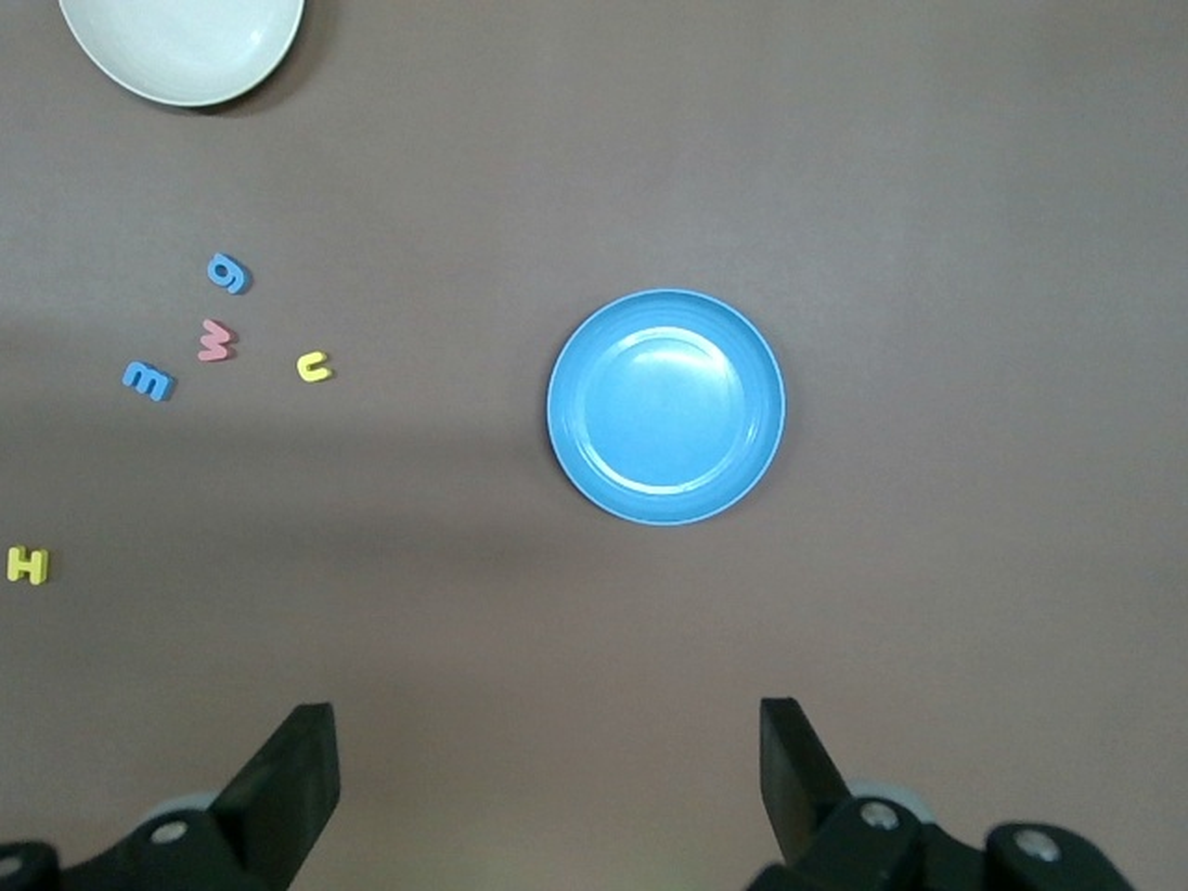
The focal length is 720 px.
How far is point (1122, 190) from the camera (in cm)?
58.3
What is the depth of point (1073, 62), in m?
0.571
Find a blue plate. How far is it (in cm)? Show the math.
Position in the image: (665, 388)
Edges: (548, 407), (784, 407)
Size in the image = 784 − 548 = 236 px
Actual size ≈ 19.6 cm
Distance = focal length × actual size ÷ size in the image = 720 × 19.6 ÷ 236 = 59.8 cm
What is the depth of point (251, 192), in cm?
60.1
